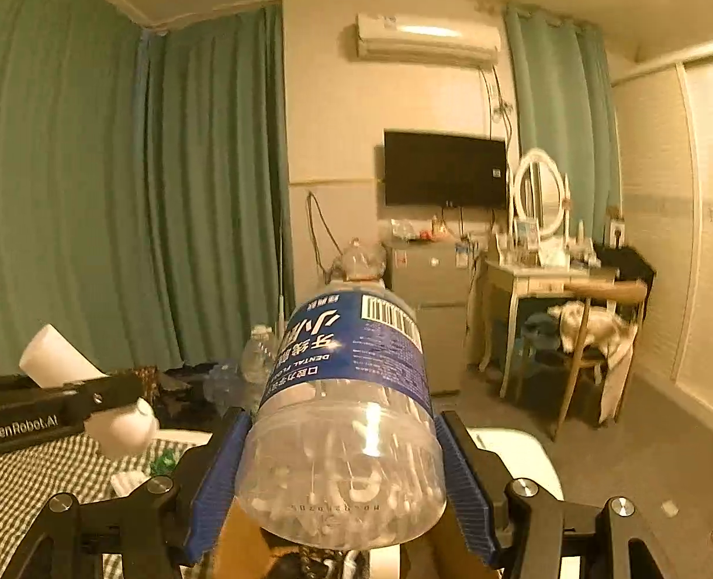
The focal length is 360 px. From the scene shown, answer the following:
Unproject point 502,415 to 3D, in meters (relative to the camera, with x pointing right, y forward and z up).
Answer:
(0.741, 1.633, -0.615)

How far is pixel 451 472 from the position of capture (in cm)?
8.9

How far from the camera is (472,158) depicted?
6.338 feet

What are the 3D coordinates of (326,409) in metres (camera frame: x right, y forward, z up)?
(-0.008, 0.090, -0.031)

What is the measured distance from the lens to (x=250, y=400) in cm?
170.0

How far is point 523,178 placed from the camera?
1.96 m

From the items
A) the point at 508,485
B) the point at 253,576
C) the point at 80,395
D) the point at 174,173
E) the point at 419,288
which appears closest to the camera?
the point at 508,485

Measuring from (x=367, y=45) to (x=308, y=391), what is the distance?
2187mm

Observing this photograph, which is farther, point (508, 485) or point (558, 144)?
point (558, 144)

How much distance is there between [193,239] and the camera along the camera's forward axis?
2.09m

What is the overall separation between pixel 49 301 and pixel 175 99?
152.0cm

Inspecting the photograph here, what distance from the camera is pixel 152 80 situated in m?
1.83

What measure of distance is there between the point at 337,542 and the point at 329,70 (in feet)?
7.48

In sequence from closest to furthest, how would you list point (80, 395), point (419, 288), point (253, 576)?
point (80, 395) < point (253, 576) < point (419, 288)

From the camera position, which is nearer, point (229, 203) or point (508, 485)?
point (508, 485)

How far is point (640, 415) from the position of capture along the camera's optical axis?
1.41m

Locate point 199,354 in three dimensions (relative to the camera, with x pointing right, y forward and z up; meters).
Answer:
(-1.059, 2.256, -0.425)

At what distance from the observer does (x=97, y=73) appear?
4.286 feet

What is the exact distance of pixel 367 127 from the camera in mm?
1956

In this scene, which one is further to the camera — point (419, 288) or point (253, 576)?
point (419, 288)

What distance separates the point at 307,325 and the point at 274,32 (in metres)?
2.40

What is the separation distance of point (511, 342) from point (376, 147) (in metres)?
1.31

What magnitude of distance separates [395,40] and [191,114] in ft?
4.29
